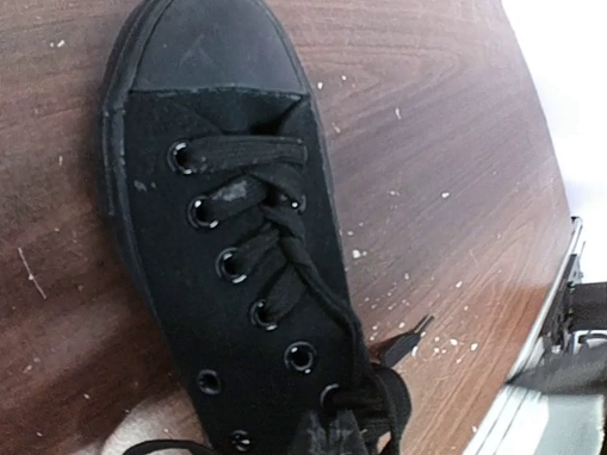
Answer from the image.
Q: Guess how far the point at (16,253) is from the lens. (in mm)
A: 107
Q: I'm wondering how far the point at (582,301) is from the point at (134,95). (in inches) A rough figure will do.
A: 20
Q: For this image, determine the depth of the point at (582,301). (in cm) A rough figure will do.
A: 40
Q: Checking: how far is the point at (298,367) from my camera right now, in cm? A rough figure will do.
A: 11
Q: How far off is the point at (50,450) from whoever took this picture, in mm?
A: 103
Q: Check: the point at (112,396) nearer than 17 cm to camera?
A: Yep
